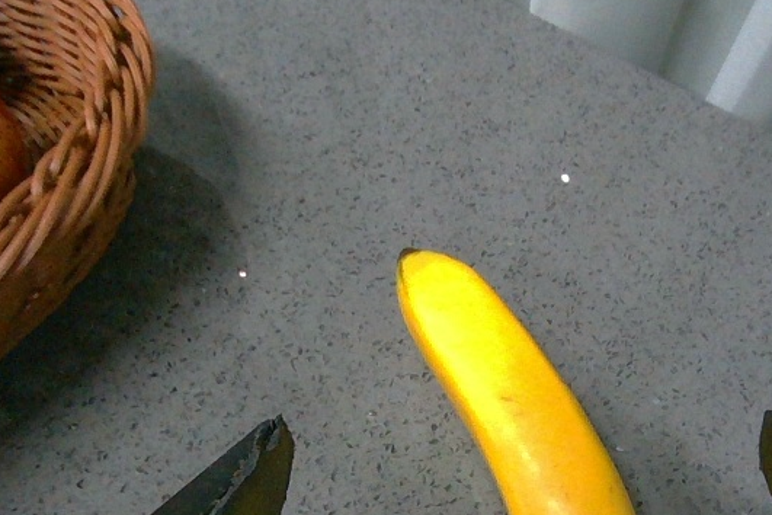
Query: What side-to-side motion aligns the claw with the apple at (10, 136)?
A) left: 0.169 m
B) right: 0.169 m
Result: A) left: 0.169 m
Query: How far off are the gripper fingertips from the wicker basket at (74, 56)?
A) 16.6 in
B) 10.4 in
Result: B) 10.4 in
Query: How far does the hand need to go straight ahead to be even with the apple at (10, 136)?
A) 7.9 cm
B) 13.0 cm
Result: B) 13.0 cm
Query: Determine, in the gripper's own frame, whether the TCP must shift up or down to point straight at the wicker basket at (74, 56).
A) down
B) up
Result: B) up
